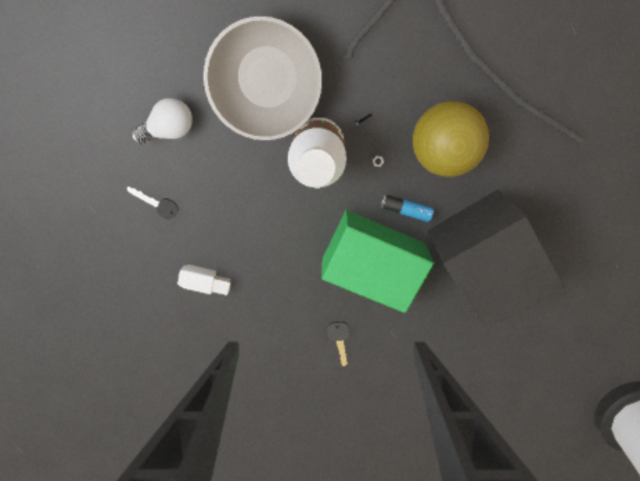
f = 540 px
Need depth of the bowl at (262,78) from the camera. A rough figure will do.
0.50 m.

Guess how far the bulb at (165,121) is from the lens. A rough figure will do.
0.48 m.

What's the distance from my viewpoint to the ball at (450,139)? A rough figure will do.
0.46 m.

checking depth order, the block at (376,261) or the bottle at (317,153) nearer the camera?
The bottle.

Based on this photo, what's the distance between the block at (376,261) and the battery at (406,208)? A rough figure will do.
0.06 m.

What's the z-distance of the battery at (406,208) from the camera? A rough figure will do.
0.53 m.

